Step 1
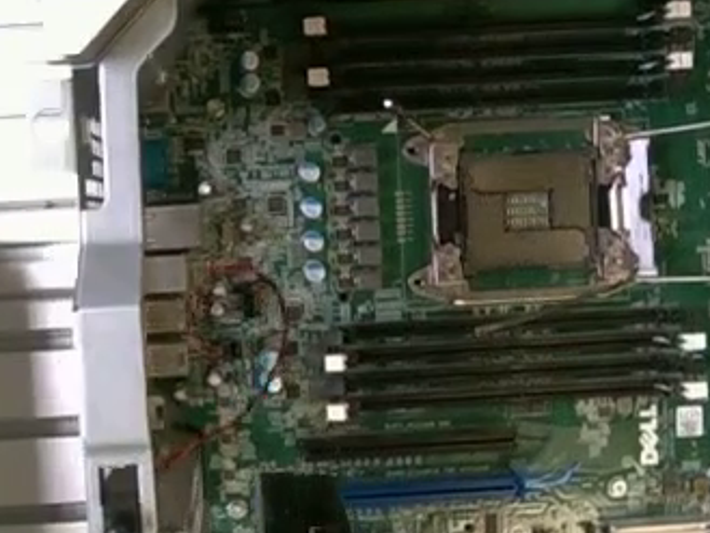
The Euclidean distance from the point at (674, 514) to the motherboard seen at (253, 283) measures 20.9 cm.
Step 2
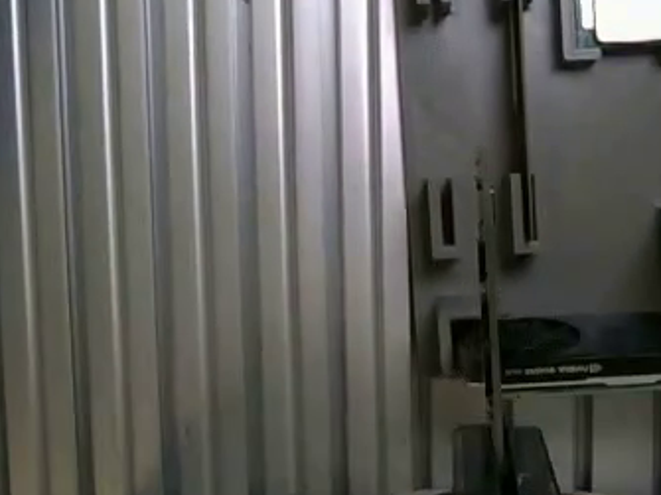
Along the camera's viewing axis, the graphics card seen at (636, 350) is 28.8 cm out.
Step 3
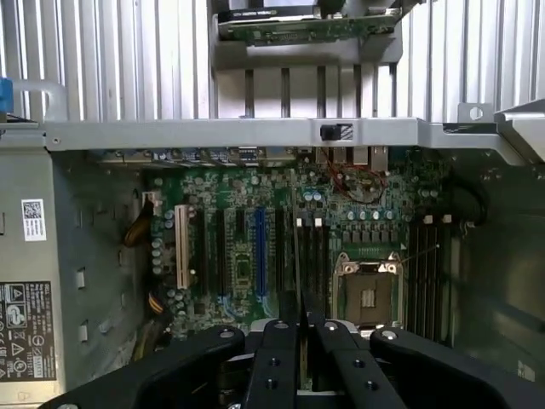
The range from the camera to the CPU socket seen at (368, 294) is 36.4 cm.
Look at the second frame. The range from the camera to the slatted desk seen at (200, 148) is 37.3 cm.
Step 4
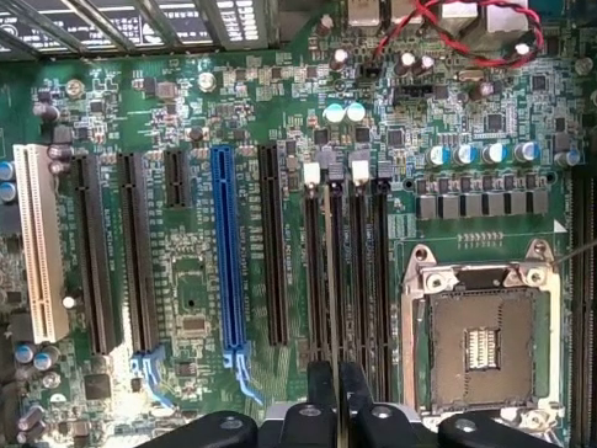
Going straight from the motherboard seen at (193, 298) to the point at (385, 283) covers 8.9 cm.
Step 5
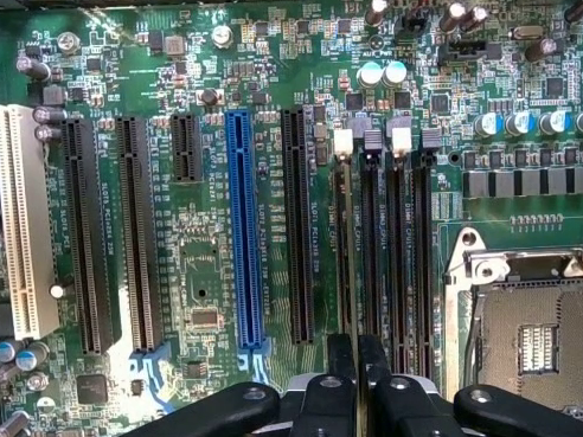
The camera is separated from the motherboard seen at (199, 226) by 18.8 cm.
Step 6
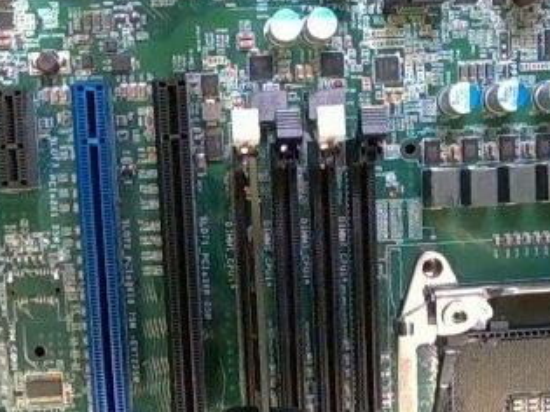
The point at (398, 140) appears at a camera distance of 19.0 cm.
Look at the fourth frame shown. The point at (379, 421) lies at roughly 10.7 cm from the camera.
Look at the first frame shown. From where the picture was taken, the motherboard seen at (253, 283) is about 35.8 cm away.
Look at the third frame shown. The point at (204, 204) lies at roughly 35.5 cm from the camera.
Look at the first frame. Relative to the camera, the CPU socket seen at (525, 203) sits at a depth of 37.3 cm.
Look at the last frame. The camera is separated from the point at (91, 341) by 17.6 cm.
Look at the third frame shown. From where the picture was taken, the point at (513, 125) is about 21.0 cm away.
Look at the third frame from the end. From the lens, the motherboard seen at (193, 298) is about 22.5 cm away.
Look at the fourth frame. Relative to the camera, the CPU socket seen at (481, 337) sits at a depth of 22.8 cm.
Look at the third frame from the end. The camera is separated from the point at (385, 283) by 22.1 cm.
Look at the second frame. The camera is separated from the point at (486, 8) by 34.9 cm.
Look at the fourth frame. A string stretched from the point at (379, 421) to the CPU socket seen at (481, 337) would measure 13.9 cm.
